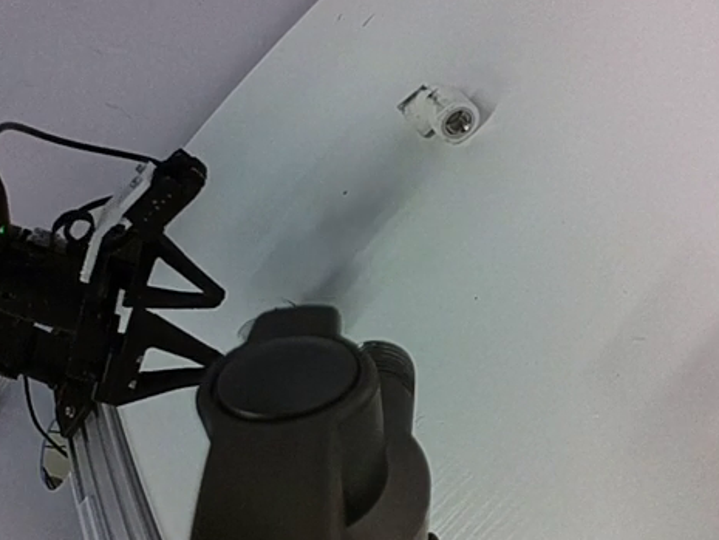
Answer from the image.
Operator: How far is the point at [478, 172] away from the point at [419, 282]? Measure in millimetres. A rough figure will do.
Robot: Looks like 96 mm.
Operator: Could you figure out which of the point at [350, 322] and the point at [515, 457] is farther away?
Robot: I think the point at [350, 322].
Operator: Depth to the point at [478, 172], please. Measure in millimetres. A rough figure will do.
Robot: Roughly 391 mm.
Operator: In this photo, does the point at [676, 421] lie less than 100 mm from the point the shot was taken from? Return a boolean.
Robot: False
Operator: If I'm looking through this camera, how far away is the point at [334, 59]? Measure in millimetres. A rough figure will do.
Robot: Somewhere near 587 mm.
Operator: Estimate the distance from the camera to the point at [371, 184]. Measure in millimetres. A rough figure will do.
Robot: The point at [371, 184] sits about 451 mm away.
